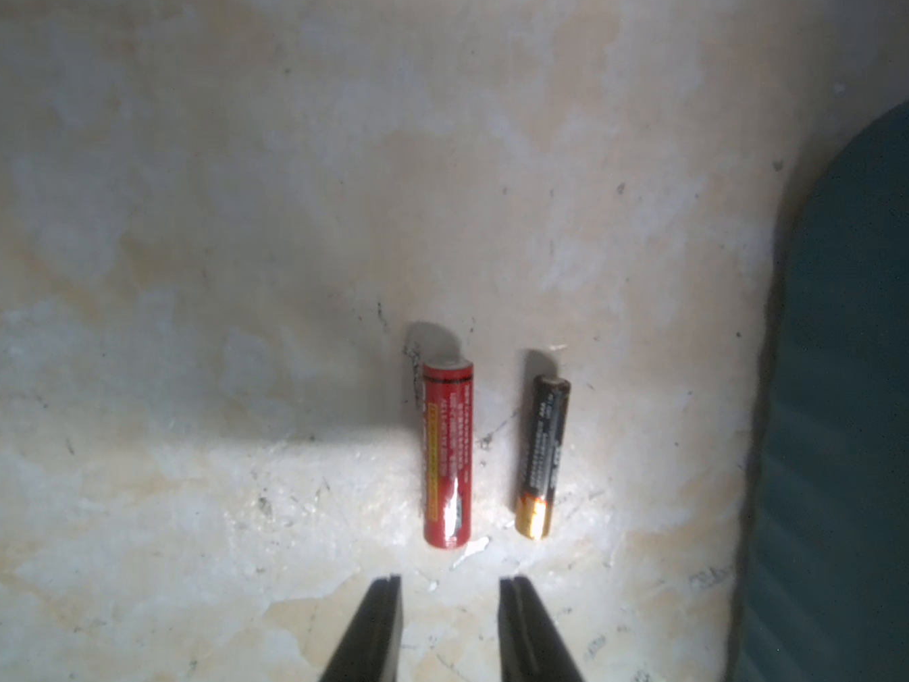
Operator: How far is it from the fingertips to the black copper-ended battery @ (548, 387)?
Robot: It's 5.2 cm.
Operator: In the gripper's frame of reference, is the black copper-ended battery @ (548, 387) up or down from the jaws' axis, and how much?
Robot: It's 2.4 cm up in the gripper's frame.
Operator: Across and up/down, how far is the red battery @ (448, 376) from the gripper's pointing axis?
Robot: Shift 0.3 cm left and 3.0 cm up.
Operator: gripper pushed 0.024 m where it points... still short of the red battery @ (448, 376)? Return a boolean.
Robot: true
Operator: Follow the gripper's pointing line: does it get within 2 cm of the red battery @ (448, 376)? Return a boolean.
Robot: false
